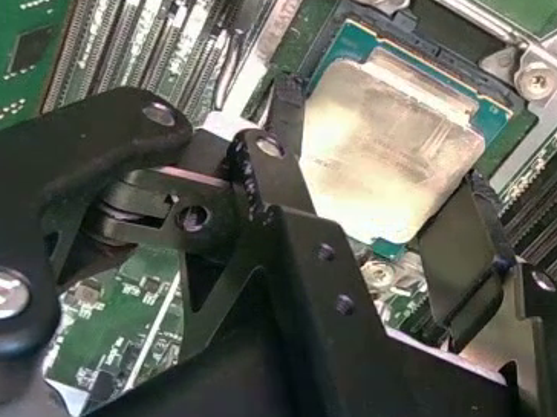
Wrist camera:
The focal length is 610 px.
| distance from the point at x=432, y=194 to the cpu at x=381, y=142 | 0.019 m |
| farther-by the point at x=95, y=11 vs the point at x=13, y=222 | 0.068 m |
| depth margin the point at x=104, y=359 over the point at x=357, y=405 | 0.153 m |
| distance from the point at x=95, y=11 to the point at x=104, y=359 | 0.125 m |
